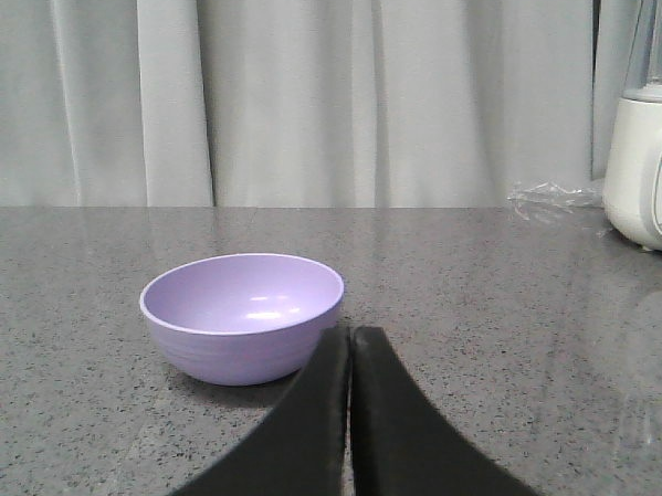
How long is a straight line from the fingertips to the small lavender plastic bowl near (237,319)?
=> 30.8 centimeters
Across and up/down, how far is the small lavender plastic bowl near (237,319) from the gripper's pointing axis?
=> 8.5 centimeters left, 14.0 centimeters down
